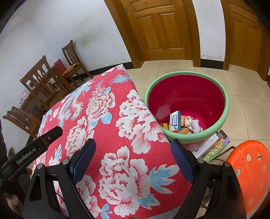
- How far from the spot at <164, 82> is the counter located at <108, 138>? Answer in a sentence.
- My estimate is 25.9 cm.
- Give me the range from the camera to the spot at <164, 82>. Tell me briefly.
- Looks like 34.2 cm.
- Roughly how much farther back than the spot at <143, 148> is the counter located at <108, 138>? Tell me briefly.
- About 4.1 cm.
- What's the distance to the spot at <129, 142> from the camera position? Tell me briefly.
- Depth: 20.5 cm.
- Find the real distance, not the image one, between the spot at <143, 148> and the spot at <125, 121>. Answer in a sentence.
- I get 8.2 cm.
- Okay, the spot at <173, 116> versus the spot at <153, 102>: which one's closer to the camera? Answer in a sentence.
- I'd say the spot at <153, 102>.
